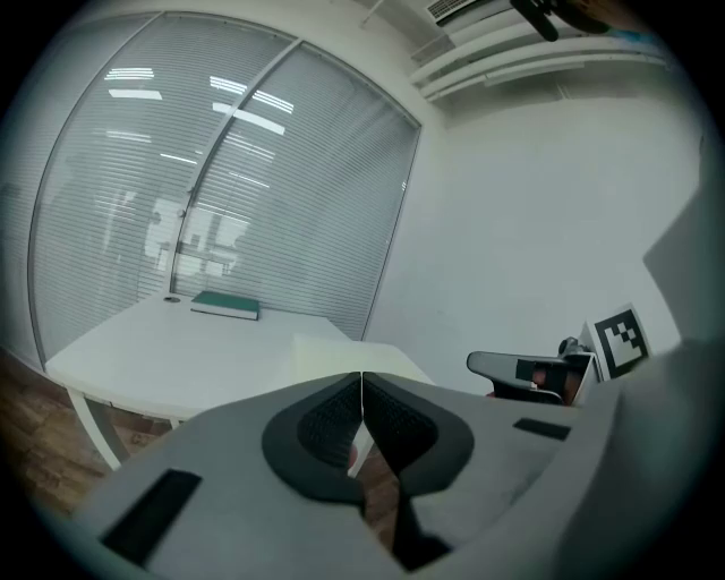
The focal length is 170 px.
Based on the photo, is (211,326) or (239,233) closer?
(211,326)

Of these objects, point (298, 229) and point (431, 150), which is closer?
point (298, 229)

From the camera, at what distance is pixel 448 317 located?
0.982 m

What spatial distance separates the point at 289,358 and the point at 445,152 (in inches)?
61.99

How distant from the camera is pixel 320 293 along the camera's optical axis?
92.8 centimetres

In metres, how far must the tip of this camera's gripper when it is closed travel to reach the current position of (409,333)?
1.111

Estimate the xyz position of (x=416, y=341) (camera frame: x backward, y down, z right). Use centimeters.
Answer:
(-110.5, 35.4, 35.8)

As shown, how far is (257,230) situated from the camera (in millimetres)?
695

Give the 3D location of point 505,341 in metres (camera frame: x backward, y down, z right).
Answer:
(-0.740, 0.279, 0.760)

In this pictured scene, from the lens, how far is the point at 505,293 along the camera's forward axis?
30.35 inches

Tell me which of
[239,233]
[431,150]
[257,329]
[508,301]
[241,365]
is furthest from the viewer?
[431,150]

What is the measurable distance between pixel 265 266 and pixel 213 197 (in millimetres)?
402

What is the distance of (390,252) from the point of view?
3.654 feet

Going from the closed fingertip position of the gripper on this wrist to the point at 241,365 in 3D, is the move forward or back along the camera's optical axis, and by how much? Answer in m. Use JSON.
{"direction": "forward", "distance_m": 0.233}

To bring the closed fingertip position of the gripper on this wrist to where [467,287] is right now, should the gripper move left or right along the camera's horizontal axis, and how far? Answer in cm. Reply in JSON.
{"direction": "right", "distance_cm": 60.3}

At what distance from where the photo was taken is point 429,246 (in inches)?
42.83

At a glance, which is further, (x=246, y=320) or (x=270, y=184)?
(x=270, y=184)

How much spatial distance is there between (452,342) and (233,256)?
4.112 ft

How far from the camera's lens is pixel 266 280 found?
0.762m

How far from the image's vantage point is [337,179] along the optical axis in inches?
33.15

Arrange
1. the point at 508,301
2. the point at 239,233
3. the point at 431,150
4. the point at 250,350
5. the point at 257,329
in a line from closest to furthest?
the point at 250,350, the point at 257,329, the point at 239,233, the point at 508,301, the point at 431,150

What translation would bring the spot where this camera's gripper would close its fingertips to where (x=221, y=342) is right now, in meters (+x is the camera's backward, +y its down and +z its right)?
(-0.277, 0.096, -0.406)

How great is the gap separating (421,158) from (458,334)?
1.305m

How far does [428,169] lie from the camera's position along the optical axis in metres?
1.083

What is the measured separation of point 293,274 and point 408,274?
77.2cm

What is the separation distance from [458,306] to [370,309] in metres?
0.553

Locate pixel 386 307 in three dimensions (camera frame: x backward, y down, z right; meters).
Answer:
(-1.184, 0.127, 0.163)
